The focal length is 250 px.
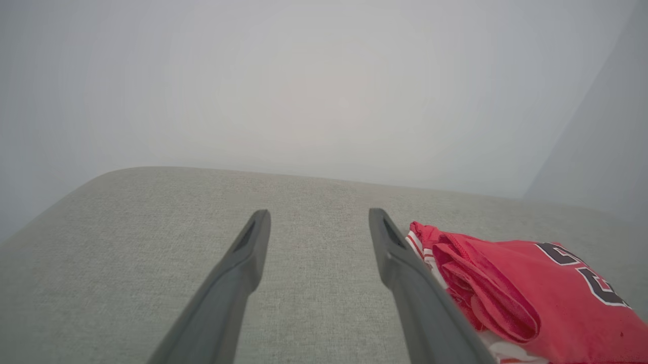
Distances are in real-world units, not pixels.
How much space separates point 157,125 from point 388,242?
604mm

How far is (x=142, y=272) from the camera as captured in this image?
231 mm

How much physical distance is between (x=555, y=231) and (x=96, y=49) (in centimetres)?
82.3

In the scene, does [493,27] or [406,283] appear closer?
[406,283]

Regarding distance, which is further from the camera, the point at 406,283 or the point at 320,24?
the point at 320,24

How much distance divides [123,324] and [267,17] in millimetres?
487

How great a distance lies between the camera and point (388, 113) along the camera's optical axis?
1.852 ft

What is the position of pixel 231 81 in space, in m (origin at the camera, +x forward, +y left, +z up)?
(0.502, 0.186, 0.190)

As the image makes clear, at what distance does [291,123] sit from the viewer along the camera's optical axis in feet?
1.825

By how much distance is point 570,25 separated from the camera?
0.494 metres

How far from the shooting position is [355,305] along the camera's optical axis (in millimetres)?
223

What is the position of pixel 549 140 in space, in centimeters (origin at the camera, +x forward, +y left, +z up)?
(64.0, -60.6, 9.1)

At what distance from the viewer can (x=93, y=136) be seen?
0.533 m

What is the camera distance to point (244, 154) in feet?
1.917

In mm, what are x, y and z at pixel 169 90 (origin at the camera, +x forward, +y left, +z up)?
(501, 313, 173)

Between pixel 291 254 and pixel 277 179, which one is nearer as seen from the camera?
pixel 291 254

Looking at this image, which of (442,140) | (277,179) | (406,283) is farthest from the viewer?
(442,140)

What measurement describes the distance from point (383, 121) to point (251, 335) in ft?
1.625

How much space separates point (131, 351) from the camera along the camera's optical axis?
173 mm

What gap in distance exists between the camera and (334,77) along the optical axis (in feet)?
1.691

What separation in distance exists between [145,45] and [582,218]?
32.13 inches

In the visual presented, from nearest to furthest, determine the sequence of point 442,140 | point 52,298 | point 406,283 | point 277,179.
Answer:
point 406,283, point 52,298, point 277,179, point 442,140

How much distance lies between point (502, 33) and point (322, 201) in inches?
20.27
